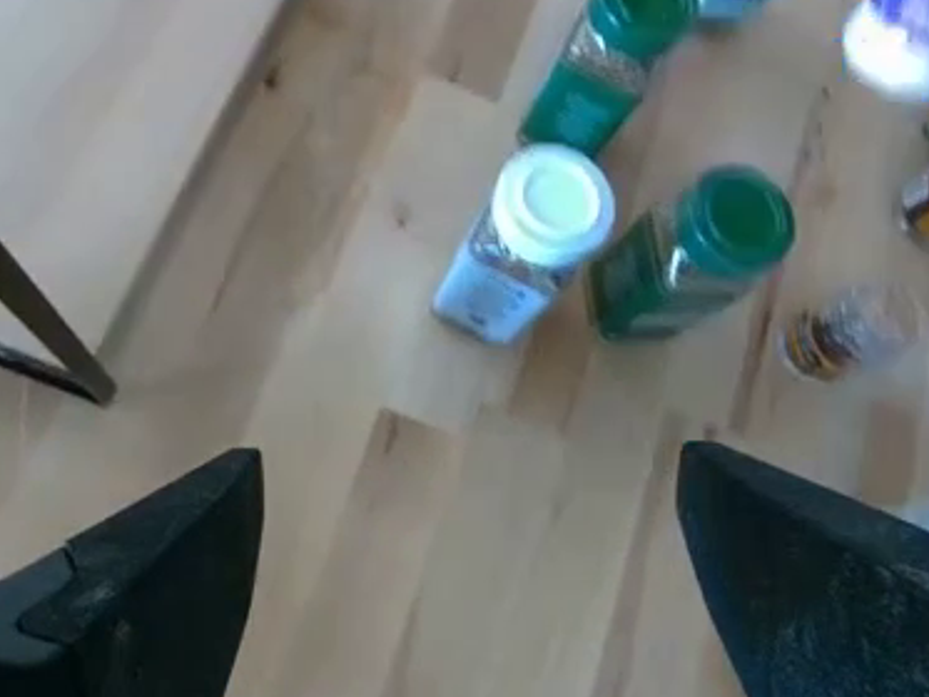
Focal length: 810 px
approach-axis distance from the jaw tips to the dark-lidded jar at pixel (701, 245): 208 millimeters.
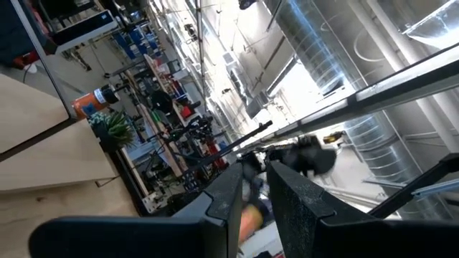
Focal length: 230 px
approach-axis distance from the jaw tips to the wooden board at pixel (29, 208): 182 millimeters.
